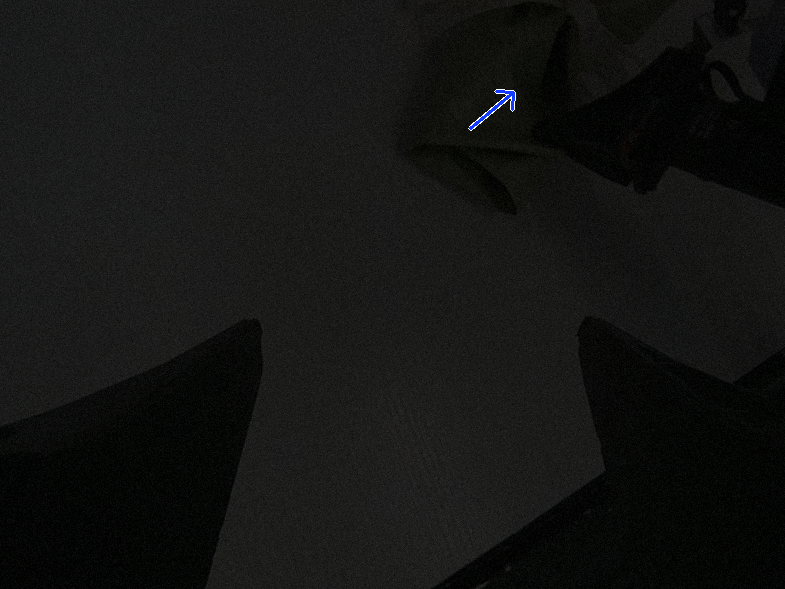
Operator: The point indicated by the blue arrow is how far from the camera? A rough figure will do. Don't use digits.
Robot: eighteen inches
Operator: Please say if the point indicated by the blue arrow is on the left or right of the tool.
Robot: right
